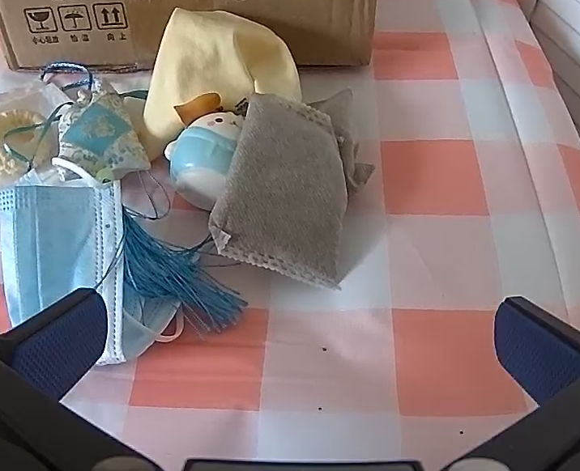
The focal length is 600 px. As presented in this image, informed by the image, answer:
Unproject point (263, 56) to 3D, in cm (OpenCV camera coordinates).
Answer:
(-1.5, -9.9, 32.5)

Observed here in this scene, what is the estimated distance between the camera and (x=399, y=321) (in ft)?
0.886

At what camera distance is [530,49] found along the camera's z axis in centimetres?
40.4

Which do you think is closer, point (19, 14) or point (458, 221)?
point (458, 221)

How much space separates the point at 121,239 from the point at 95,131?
0.078m

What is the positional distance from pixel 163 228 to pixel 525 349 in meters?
0.217

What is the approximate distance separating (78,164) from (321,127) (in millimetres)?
127

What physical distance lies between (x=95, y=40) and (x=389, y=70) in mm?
194

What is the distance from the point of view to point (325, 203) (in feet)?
0.936

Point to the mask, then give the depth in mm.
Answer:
[57,243], 255 mm

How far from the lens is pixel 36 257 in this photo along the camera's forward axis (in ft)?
0.820

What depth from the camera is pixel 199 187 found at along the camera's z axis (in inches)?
11.31

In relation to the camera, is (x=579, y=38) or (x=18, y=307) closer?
(x=18, y=307)

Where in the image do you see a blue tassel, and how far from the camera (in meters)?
(178,284), 0.272 meters

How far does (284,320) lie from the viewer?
273 mm

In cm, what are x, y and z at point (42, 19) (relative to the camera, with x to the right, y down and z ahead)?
(-16.1, -13.4, 34.6)

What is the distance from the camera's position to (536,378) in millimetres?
118

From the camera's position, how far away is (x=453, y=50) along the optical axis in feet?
1.296

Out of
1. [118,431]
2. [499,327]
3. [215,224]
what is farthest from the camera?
[215,224]
